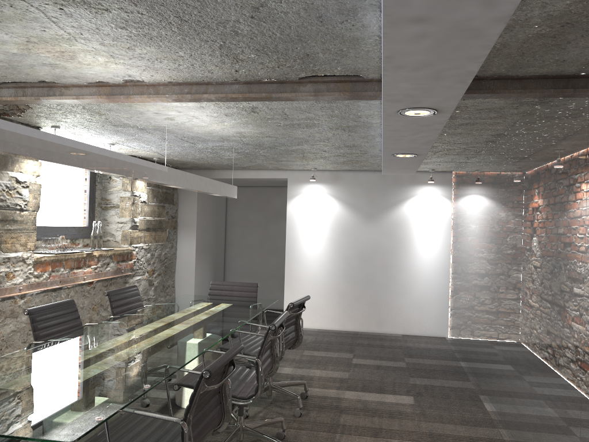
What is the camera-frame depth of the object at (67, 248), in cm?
490.2
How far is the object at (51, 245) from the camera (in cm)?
468.9
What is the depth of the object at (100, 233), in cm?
538.8
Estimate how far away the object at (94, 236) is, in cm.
529.7
